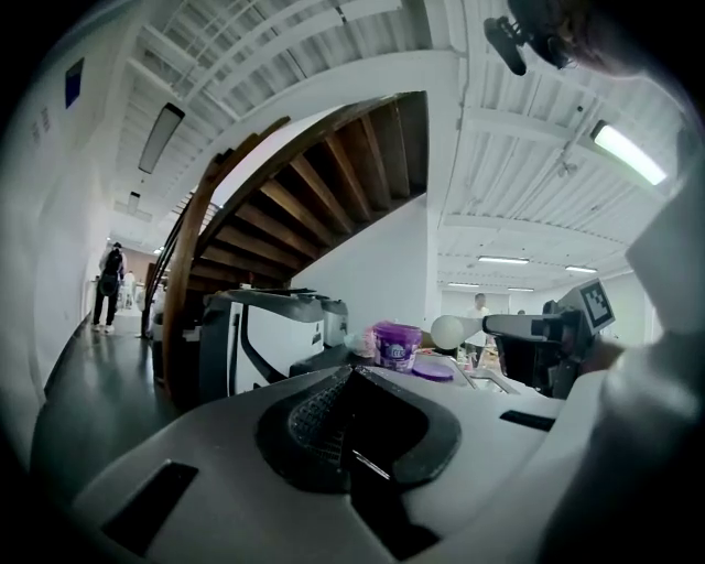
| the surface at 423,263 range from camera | 1.80 m |
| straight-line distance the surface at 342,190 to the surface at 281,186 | 0.55 m |
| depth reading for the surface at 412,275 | 1.82 m |
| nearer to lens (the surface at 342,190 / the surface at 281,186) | the surface at 281,186 |
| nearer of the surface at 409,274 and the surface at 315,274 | the surface at 409,274 |
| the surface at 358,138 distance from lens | 0.98 m |
